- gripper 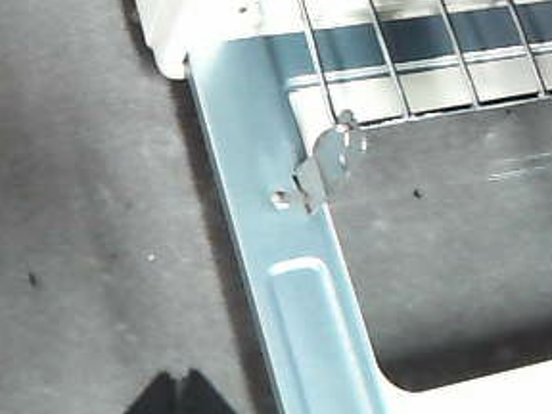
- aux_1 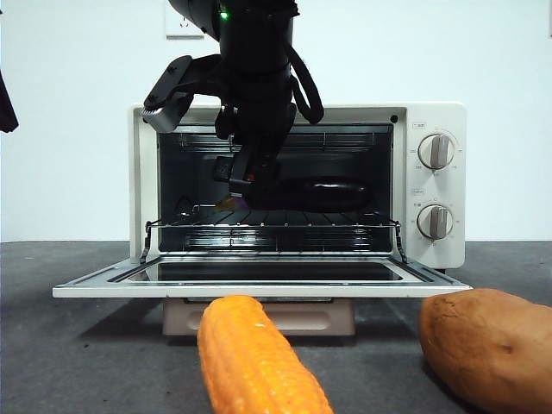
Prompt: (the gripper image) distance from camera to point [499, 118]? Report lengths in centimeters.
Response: 36.8

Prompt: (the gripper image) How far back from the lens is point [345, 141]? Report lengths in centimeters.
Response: 25.3

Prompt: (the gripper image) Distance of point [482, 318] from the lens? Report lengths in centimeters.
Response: 33.2

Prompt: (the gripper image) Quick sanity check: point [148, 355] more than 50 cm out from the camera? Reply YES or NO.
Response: NO.

